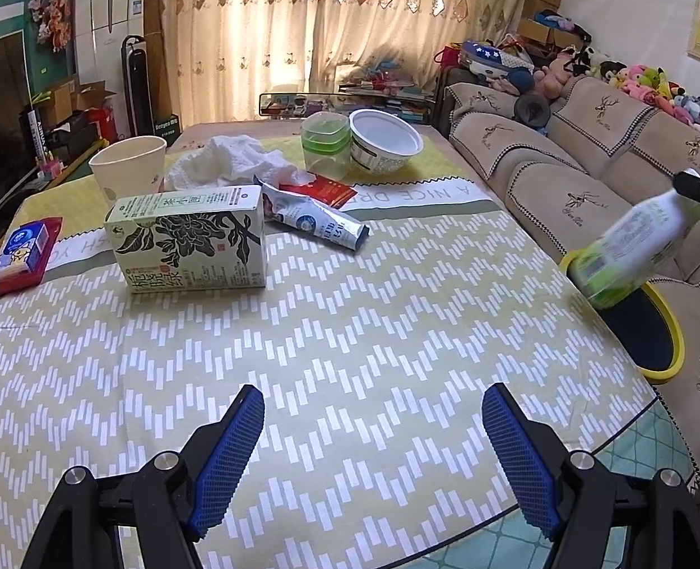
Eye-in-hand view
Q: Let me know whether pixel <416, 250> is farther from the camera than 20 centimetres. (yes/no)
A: Yes.
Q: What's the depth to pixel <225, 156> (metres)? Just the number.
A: 0.340
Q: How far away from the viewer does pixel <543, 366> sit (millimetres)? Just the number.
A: 222
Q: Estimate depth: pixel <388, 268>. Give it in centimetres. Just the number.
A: 28.5
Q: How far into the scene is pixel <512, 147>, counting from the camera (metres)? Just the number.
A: 1.429
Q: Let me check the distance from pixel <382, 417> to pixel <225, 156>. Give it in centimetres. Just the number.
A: 30.6
